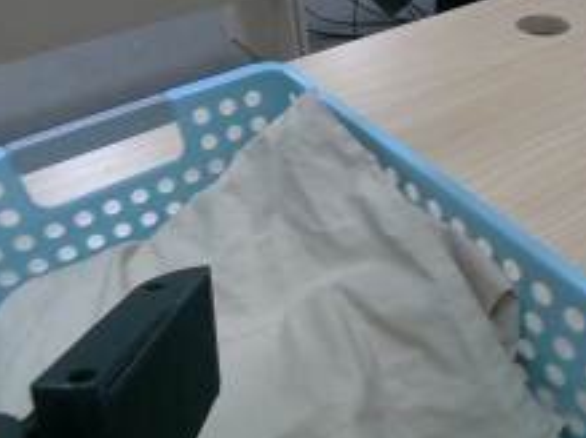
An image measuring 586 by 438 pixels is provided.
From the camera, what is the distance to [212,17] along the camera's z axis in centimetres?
253.7

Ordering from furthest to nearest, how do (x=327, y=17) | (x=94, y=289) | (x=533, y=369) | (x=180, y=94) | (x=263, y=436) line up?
(x=327, y=17) → (x=180, y=94) → (x=94, y=289) → (x=533, y=369) → (x=263, y=436)

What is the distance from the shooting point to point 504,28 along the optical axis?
0.534 m

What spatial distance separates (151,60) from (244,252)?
2156mm

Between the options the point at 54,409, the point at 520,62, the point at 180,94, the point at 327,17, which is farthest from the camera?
the point at 327,17

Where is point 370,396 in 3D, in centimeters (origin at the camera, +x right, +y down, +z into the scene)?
(2.8, 6.3, 20.2)

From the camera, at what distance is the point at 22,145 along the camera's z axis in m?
0.294

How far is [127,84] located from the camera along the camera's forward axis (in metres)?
2.143

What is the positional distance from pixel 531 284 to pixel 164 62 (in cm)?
220.8

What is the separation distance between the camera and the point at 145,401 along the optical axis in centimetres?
7.6

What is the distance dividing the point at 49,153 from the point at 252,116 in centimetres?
10.4

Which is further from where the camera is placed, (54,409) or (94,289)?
(94,289)

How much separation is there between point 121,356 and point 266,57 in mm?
2103

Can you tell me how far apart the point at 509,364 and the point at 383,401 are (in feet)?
0.163

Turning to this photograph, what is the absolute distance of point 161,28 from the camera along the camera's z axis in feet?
8.243

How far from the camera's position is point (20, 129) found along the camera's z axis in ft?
6.466

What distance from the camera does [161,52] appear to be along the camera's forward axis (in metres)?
2.329

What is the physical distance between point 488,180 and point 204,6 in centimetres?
148.5

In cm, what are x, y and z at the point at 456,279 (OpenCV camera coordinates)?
(6.3, 2.3, 21.6)

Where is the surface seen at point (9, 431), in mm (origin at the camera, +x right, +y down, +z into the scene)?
(-30, 23, 66)

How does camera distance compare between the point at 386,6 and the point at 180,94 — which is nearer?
the point at 386,6

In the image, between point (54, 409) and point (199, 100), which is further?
point (199, 100)

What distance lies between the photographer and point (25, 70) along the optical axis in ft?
7.594
